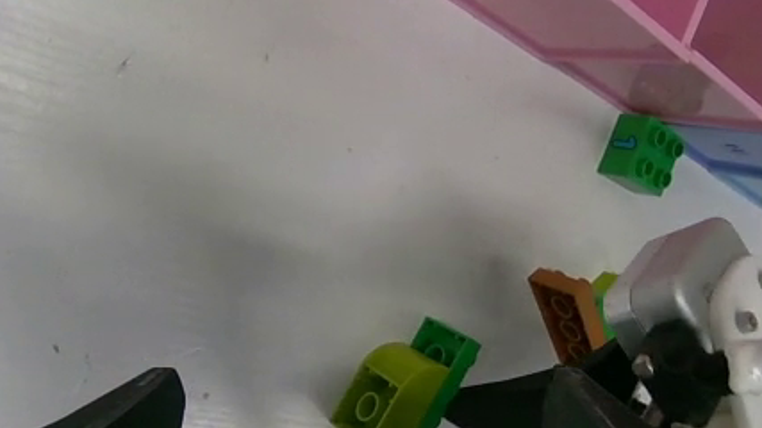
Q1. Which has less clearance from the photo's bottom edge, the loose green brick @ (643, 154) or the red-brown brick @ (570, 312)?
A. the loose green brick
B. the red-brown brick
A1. B. the red-brown brick

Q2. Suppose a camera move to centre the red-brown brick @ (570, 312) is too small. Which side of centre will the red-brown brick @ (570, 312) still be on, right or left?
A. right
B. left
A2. A. right

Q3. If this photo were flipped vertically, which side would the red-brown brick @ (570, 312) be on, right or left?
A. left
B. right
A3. B. right

